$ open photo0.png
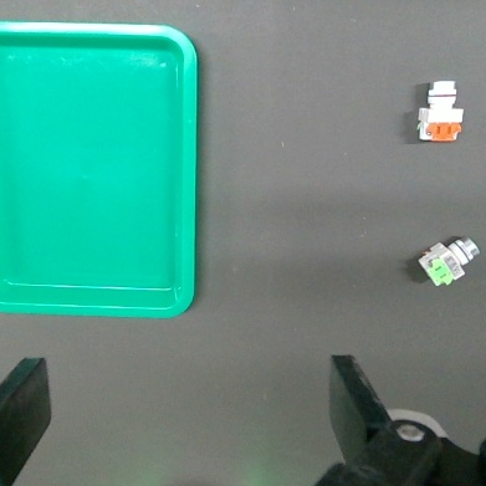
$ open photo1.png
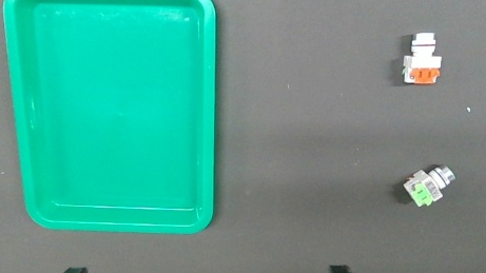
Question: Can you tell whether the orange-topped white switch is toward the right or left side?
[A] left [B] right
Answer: [B]

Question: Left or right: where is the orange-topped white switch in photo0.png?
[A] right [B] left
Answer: [A]

